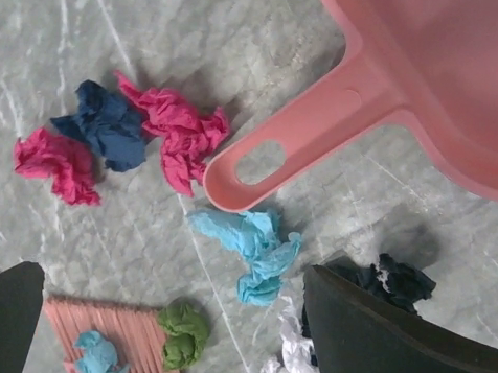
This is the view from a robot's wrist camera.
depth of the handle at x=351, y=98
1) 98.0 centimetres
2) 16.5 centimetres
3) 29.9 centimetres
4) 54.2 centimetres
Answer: 2
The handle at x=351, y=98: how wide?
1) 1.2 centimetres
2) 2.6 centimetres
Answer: 2
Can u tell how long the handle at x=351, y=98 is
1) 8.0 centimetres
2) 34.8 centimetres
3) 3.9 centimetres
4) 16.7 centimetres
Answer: 1
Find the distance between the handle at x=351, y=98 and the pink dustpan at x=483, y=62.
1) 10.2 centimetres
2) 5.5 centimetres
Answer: 2
